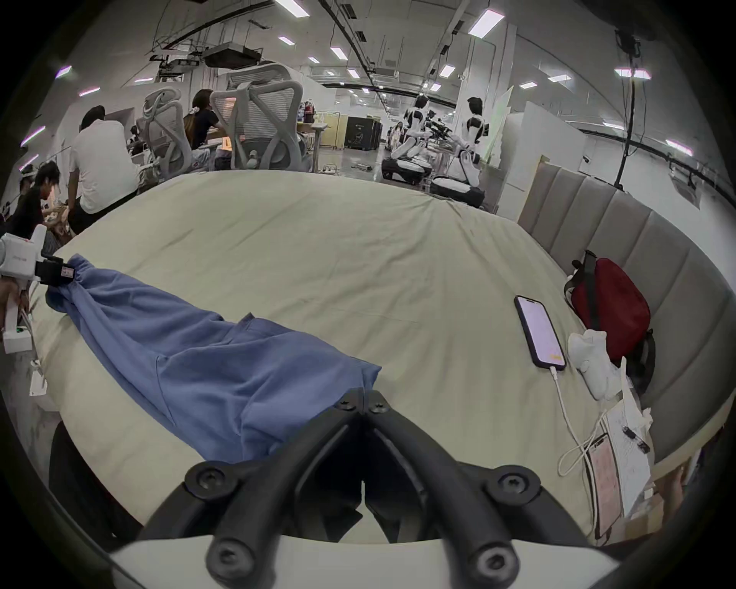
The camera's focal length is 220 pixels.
Input: Next: the spot at pixel x=346, y=162 or the spot at pixel x=303, y=255, which is closer to the camera?
Output: spot at pixel x=303, y=255
Input: Please verify whether the lens is less than 0.11 m from the spot at pixel x=506, y=387. (yes/no)
Output: No.
Input: Quick check: how far is the spot at pixel x=346, y=162 from the spot at pixel x=379, y=212, in m?
Output: 4.293
Input: What's the camera depth reading for the spot at pixel x=189, y=206, in m?
Output: 0.488
